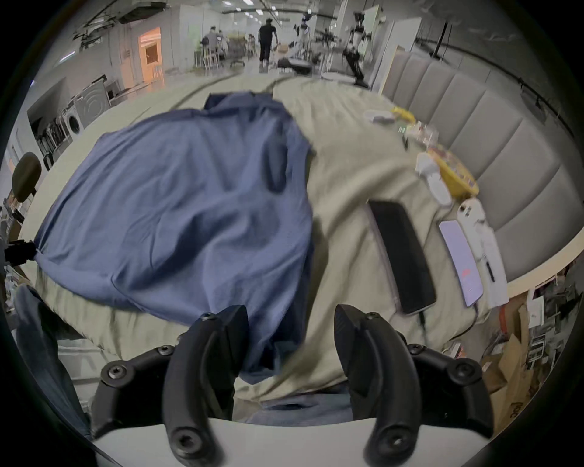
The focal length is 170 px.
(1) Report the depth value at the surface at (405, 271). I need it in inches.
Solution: The surface at (405, 271) sits about 7.1 inches away.
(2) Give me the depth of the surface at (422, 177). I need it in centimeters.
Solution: Approximately 30.3 centimeters.
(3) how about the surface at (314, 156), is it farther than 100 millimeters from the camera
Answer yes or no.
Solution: Yes
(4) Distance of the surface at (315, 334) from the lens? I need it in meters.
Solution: The depth is 0.141 meters.
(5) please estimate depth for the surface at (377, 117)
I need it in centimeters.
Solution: I'd say 41.5 centimeters.
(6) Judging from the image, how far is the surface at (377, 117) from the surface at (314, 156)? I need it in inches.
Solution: 13.9 inches
